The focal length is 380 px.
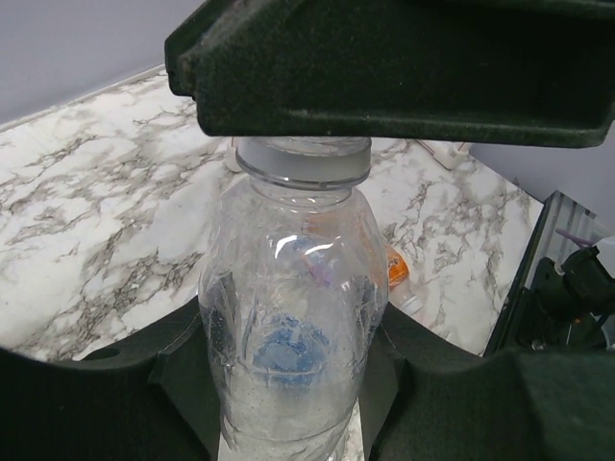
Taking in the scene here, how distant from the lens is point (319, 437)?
108 millimetres

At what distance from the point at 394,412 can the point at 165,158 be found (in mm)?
567

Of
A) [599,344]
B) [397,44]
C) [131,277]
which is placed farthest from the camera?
[599,344]

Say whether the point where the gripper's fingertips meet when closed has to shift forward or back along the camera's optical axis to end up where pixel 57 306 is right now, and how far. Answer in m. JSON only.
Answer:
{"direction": "forward", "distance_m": 0.260}

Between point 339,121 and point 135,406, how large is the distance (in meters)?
0.058

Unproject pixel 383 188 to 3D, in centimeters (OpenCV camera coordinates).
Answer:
(12.7, -8.1, 65.7)

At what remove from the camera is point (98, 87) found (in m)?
0.612

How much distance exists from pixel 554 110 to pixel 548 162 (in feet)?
2.703

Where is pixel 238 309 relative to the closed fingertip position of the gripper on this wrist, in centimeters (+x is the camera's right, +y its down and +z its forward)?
(-1.1, -0.1, -5.8)

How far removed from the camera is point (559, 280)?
1.834 ft

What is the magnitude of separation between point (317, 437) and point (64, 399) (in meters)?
0.078

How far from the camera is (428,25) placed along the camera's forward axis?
0.062m

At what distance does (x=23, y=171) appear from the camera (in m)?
0.491

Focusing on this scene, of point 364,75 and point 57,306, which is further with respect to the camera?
point 57,306

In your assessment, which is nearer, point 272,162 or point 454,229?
point 272,162

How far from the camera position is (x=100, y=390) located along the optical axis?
0.164ft

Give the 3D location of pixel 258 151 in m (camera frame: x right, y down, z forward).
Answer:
(-0.011, -0.018, 0.082)

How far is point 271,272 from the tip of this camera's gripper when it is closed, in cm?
6.3

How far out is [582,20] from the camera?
6.6 centimetres

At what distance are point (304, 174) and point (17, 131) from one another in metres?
0.618

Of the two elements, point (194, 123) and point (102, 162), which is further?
point (194, 123)

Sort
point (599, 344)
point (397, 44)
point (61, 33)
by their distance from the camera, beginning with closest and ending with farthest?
point (397, 44)
point (61, 33)
point (599, 344)

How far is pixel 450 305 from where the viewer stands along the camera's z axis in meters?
0.552

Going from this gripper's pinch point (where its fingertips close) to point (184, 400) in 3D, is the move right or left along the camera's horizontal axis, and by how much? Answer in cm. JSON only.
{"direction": "left", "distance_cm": 2.1}

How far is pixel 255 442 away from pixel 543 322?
0.602 meters

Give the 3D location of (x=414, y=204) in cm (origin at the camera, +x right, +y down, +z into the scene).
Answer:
(18.1, -5.4, 65.5)

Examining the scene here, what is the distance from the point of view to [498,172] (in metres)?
0.837
